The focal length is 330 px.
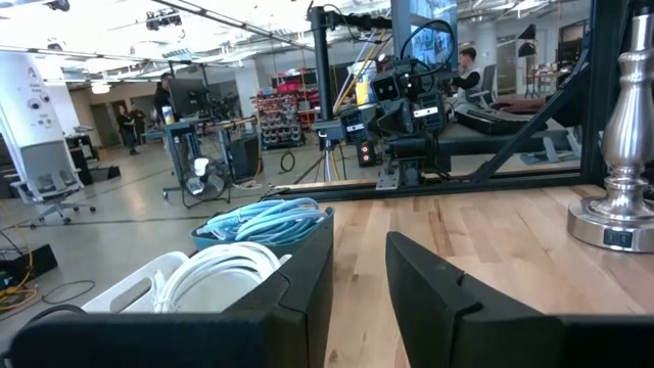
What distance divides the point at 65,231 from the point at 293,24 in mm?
3584

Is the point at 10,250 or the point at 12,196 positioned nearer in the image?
the point at 10,250

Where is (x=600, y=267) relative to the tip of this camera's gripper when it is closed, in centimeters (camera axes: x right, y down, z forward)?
(26.0, 6.1, 21.7)

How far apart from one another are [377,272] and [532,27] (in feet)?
13.610

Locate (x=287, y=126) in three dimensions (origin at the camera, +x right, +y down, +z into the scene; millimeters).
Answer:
(-565, -815, 4425)

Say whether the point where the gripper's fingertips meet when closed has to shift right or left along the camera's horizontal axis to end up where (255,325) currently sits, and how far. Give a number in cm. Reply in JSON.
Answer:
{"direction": "left", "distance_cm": 1.8}

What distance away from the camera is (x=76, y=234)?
315.4 centimetres

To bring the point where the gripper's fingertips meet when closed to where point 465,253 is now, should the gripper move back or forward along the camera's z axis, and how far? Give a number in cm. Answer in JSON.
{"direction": "forward", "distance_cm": 27.9}

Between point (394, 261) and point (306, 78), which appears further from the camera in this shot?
point (306, 78)

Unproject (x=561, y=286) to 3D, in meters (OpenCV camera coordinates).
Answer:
(0.222, 0.095, 0.315)

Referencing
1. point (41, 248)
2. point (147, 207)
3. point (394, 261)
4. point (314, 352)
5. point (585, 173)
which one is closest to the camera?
point (314, 352)

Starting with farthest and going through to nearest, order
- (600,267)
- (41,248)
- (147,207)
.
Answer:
(147,207) → (41,248) → (600,267)

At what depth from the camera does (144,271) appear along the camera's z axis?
0.376 meters

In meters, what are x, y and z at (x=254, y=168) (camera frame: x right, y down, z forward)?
(-0.857, -0.219, 3.789)

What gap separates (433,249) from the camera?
410mm

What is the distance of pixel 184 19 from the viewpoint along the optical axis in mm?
4279

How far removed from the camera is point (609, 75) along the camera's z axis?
0.510 meters

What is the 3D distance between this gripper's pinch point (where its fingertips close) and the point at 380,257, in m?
0.321

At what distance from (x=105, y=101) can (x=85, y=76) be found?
1.319 ft

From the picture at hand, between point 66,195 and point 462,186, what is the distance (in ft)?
16.566

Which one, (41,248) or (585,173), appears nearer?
(585,173)

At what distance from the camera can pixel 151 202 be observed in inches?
139.86

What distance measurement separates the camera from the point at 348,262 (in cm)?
42.3

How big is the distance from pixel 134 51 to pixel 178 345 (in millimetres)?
5485

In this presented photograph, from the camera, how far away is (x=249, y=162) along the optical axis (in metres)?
3.675

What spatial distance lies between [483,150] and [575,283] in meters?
0.513

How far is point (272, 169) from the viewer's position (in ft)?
12.360
